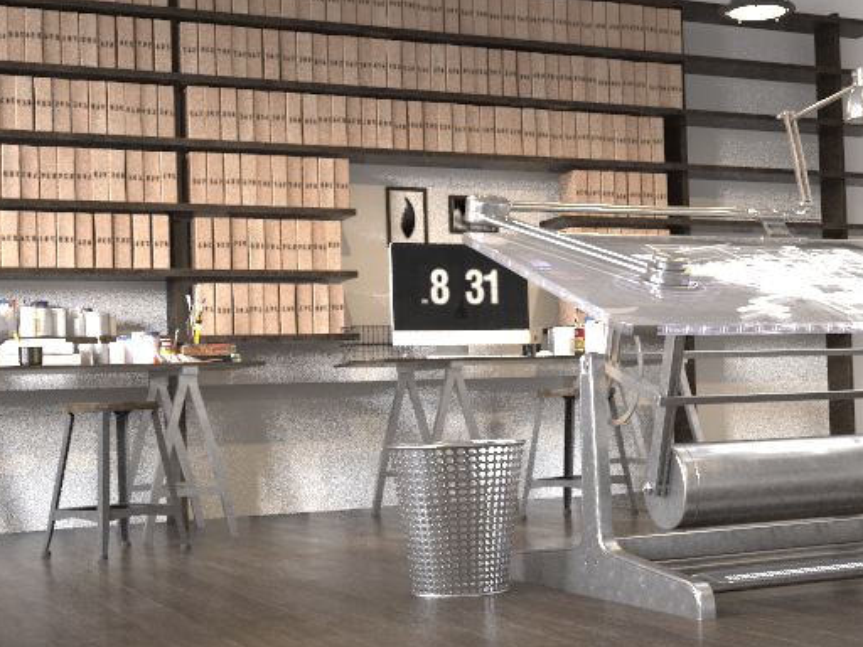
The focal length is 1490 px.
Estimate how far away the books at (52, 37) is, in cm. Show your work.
Edges: (51, 10), (53, 64)
True size ≈ 22.1 cm
Apparent size = √((53 − 51)² + (64 − 10)²) = 54 px
Distance from the camera = focal length × true size / apparent size = 1490 × 22.1 / 54 = 609.8 cm
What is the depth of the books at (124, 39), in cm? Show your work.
Edges: (124, 16), (126, 69)
True size ≈ 22.2 cm
Apparent size = √((126 − 124)² + (69 − 16)²) = 53 px
Distance from the camera = focal length × true size / apparent size = 1490 × 22.2 / 53 = 624.1 cm
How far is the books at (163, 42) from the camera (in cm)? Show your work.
Edges: (161, 19), (163, 72)
True size ≈ 22.3 cm
Apparent size = √((163 − 161)² + (72 − 19)²) = 53 px
Distance from the camera = focal length × true size / apparent size = 1490 × 22.3 / 53 = 626.9 cm
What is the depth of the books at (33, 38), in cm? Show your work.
Edges: (33, 8), (34, 62)
True size ≈ 22.1 cm
Apparent size = √((34 − 33)² + (62 − 8)²) = 54 px
Distance from the camera = focal length × true size / apparent size = 1490 × 22.1 / 54 = 609.8 cm
